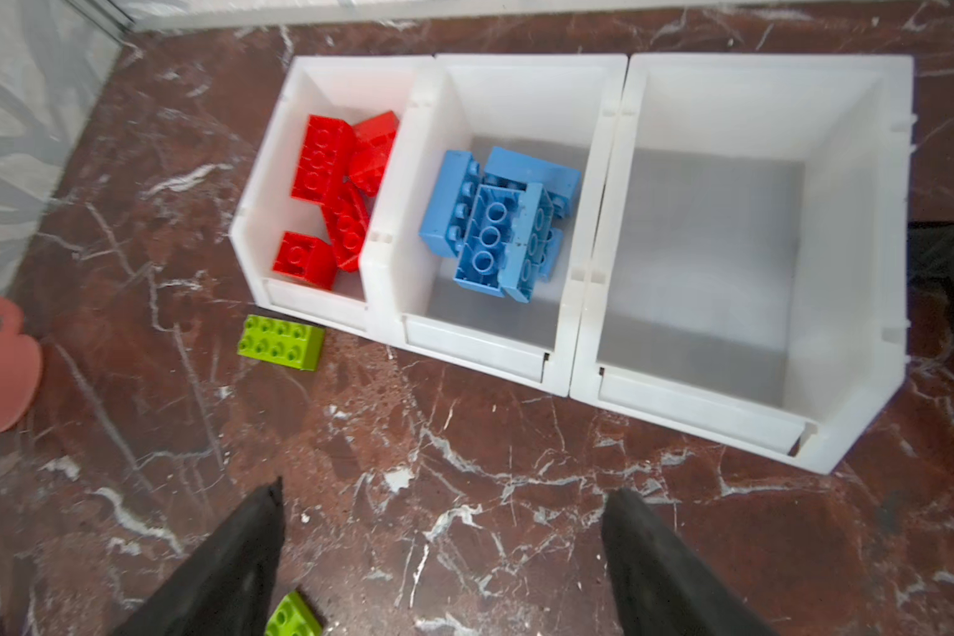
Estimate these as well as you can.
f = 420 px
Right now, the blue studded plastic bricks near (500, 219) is 19.7 cm from the gripper tips.
